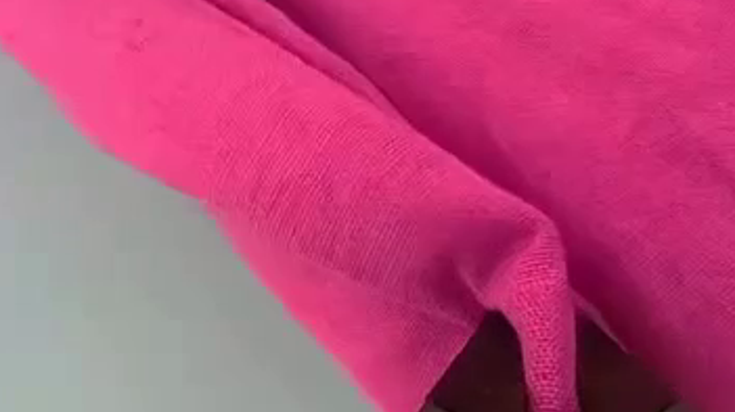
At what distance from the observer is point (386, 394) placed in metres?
0.141

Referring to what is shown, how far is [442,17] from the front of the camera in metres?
0.152

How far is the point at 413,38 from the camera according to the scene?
0.154 metres

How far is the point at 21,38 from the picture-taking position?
0.159 meters

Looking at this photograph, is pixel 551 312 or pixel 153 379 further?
pixel 153 379

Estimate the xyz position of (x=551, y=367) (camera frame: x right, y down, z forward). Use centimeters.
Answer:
(2.3, 2.0, 8.2)

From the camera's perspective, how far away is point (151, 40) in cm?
14.7

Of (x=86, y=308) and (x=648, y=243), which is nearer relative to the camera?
(x=648, y=243)

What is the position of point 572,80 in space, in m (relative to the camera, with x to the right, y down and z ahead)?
(0.042, -0.026, 0.135)

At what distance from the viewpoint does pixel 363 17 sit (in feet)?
0.529

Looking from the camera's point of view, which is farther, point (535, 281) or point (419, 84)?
point (419, 84)

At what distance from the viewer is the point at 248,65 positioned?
139 millimetres

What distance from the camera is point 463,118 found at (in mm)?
145

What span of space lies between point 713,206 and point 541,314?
1.92 inches

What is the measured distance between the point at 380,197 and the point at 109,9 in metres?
0.077

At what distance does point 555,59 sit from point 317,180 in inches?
2.20

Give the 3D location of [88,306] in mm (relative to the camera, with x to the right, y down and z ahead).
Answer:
(-72, 27, 187)

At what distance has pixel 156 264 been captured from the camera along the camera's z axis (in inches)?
7.01

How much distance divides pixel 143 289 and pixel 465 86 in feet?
0.317

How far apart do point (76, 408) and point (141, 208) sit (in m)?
0.056

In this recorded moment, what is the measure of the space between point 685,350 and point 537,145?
4.9 cm
